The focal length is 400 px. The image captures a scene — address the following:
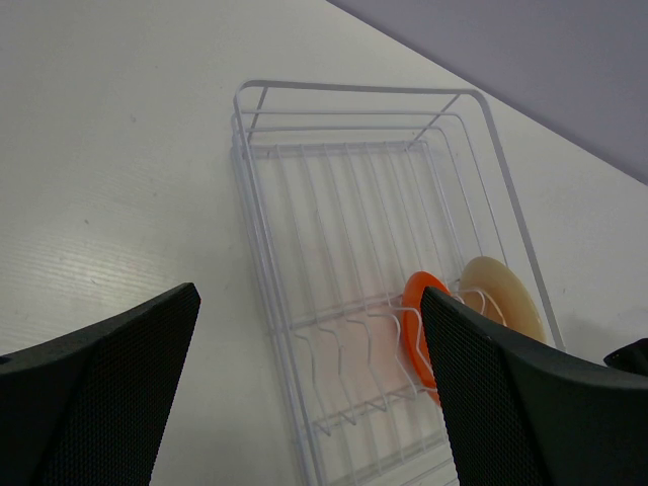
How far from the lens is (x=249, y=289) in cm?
40.2

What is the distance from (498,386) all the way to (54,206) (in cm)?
38.4

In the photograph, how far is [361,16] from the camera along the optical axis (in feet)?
1.841

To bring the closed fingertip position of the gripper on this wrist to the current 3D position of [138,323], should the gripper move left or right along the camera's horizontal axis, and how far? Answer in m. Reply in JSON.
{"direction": "left", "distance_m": 0.043}

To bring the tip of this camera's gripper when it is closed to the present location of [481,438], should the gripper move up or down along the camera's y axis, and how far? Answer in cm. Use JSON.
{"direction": "down", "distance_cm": 3.0}

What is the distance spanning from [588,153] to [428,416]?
58.7 centimetres

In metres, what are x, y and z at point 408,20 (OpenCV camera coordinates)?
(0.122, -0.320, 0.558)

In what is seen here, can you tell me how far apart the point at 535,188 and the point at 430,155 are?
0.212 m

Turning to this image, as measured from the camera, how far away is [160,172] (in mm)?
391

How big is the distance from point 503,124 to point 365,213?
12.87 inches

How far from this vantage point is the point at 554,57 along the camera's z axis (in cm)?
57.7

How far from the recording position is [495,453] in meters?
0.088

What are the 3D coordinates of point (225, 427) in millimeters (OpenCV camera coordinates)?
(-89, 168, 362)

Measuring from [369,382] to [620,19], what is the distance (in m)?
0.566

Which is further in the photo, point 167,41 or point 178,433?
point 167,41

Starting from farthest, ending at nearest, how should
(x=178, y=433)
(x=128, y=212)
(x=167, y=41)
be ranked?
(x=167, y=41)
(x=128, y=212)
(x=178, y=433)

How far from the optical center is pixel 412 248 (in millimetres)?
501

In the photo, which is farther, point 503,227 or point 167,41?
point 503,227

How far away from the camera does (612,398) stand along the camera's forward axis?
0.053 meters

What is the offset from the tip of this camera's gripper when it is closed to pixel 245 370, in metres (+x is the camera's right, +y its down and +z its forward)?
(-0.068, 0.103, 0.233)

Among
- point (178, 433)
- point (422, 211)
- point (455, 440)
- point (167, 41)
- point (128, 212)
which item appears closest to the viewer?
point (455, 440)

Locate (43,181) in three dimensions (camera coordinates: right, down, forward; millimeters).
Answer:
(-247, -56, 346)

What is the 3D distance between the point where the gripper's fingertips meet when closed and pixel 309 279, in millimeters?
283

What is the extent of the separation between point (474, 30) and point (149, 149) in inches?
18.57

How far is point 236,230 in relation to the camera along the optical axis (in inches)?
16.13

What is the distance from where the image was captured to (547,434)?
68 mm

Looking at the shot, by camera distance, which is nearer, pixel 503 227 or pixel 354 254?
pixel 354 254
